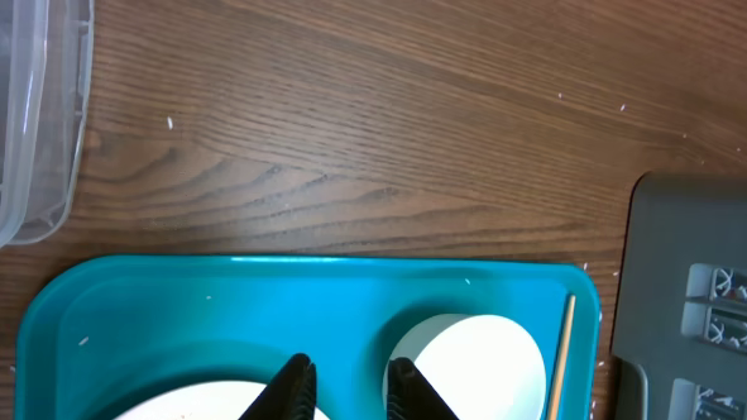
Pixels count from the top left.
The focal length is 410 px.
### do i go right to grab the teal tray at (144, 324)?
no

### What forward distance along the gripper's pointing direction separates the fingertips from the teal tray at (144, 324), in cm?
11.7 cm

### How far forward of the tool tip is the white bowl at (473, 353), along the tool axis, in cm?
13.3 cm

### The white bowl at (473, 353) on the left side of the tool?
no

